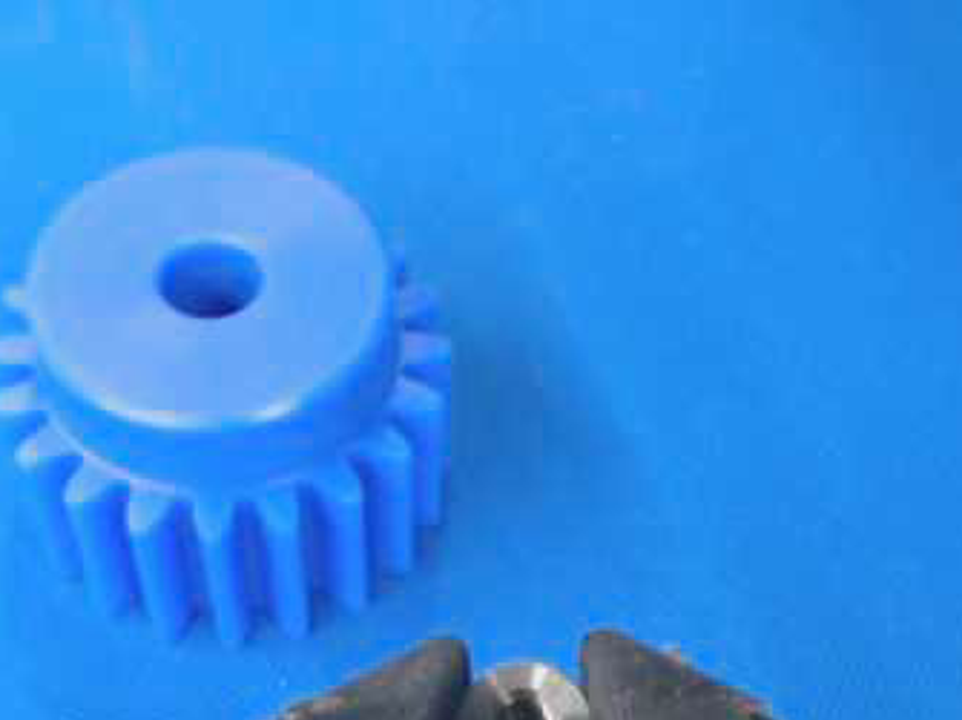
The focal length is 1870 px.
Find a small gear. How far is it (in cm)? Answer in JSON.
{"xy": [228, 377], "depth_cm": 24.1}
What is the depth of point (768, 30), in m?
0.343
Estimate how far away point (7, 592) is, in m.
0.272
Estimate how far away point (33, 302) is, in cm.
24.5
